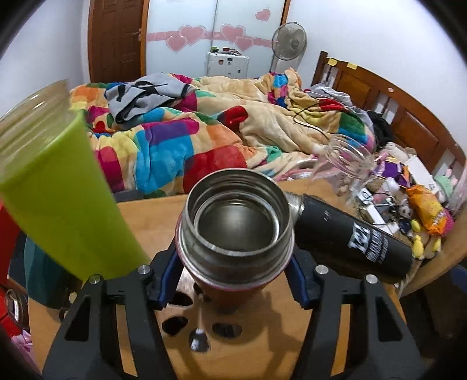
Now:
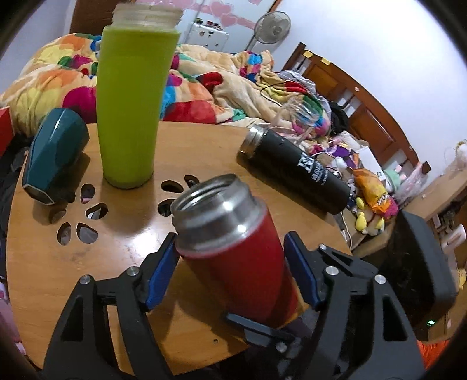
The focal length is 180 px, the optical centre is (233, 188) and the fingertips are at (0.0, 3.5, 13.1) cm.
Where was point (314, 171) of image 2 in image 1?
[370, 247]
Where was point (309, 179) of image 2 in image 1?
[365, 260]
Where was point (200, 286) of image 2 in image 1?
out of view
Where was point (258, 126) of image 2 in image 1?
[292, 197]
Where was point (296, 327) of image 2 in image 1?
out of view
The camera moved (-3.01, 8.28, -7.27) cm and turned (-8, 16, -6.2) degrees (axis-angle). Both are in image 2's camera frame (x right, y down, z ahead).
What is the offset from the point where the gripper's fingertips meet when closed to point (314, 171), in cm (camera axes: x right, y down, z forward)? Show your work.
Match in image 1: (370, 247)
Lens distortion: too large to triangulate
Depth ≈ 26.1 cm
Right of the camera ≈ 12.6 cm
Down from the camera ≈ -2.8 cm
Offset = (right, down, depth) - fingertips = (12.6, -2.8, 26.1) - (0.0, 3.5, 13.1) = (12.6, -6.3, 13.0) cm
Between the fingers? no
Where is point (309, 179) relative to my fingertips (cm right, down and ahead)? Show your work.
Match in image 1: (365, 260)
Lens distortion: too large to triangulate
Depth ≈ 26.4 cm
Right of the camera ≈ 11.8 cm
Down from the camera ≈ -1.5 cm
Offset = (right, down, depth) - fingertips = (11.8, -1.5, 26.4) - (0.0, 3.5, 13.1) = (11.8, -5.0, 13.3) cm
Between the fingers? no
